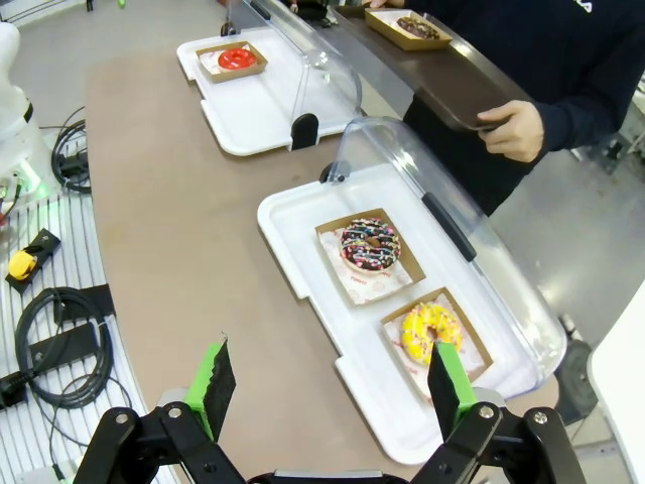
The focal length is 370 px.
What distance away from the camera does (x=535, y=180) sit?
2286 mm

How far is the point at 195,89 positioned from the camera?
0.735 metres

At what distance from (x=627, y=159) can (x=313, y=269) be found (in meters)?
4.297

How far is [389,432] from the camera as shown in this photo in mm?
430

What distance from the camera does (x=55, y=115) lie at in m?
1.656

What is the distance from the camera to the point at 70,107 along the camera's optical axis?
1.708m

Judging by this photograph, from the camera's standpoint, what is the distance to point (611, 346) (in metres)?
0.596

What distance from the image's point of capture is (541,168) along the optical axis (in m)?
2.387

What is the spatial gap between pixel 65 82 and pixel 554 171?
3.638 metres

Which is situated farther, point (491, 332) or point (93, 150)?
point (93, 150)

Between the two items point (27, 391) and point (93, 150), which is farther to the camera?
point (93, 150)

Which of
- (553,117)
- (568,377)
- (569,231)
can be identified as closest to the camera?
(553,117)

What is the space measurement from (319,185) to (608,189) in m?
3.216

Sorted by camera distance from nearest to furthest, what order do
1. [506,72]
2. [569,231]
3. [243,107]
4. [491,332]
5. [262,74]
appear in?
[491,332]
[506,72]
[243,107]
[262,74]
[569,231]

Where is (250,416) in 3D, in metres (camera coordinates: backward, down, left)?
(-0.431, 0.216, 0.093)

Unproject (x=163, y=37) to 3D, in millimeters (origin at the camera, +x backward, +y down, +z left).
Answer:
(-2222, -1581, 1188)

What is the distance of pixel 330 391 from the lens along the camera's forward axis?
1.527ft

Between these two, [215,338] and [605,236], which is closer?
[215,338]

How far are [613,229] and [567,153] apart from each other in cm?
79.1

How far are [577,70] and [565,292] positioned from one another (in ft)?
5.714

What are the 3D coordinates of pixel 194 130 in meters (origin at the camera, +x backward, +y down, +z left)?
(-0.668, -0.236, 0.256)

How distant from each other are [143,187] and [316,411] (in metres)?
0.464

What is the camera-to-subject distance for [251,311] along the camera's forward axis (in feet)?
1.658
